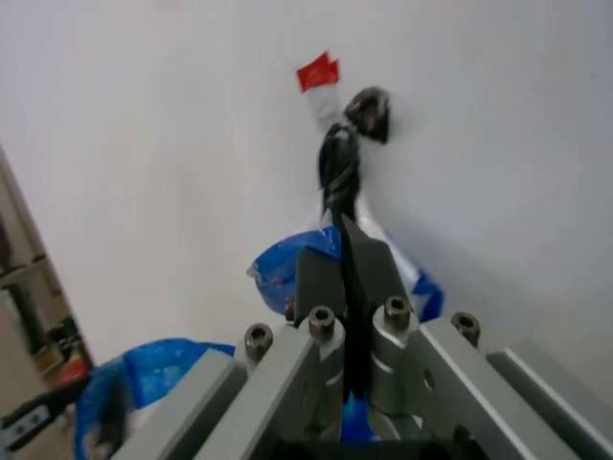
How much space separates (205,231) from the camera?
22.41 inches

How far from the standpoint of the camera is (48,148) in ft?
2.233

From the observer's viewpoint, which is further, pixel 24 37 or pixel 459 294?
pixel 24 37

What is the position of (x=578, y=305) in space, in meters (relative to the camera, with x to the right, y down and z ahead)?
(0.342, 0.068, 0.378)

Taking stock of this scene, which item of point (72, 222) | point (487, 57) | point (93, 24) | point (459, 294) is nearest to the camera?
point (487, 57)

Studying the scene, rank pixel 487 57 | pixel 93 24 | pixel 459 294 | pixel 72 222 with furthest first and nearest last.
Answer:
1. pixel 72 222
2. pixel 93 24
3. pixel 459 294
4. pixel 487 57

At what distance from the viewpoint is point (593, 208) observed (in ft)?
1.150

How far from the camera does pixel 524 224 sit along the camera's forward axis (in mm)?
379

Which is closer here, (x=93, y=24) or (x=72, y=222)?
(x=93, y=24)

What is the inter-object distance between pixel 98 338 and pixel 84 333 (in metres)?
0.055

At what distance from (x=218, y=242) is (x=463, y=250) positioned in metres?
0.396

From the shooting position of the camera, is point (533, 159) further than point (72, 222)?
No

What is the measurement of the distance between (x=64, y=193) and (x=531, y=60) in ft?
2.858

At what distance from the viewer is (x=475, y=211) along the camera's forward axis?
0.396 metres

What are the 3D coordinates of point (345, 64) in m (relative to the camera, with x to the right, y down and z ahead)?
(0.057, -0.166, 0.411)

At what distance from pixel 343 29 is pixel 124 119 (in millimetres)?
426

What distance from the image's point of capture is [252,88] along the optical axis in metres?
0.467

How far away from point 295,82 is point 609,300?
44.2 centimetres

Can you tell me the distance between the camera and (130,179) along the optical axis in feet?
1.997

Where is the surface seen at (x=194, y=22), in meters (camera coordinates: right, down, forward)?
(-0.165, -0.241, 0.476)

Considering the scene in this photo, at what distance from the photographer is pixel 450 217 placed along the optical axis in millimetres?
409

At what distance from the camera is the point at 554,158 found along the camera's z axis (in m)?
0.353

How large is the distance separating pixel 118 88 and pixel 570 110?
67.9cm
